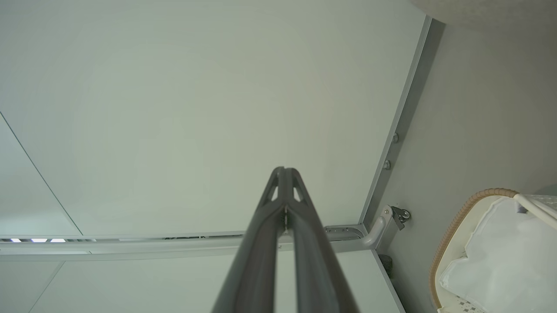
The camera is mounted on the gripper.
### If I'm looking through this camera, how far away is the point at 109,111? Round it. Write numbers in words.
fifty-six centimetres

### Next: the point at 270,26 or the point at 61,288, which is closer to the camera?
the point at 270,26

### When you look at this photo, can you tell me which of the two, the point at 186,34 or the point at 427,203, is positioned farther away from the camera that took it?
the point at 427,203

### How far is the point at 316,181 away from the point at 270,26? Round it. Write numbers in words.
fifty-one centimetres

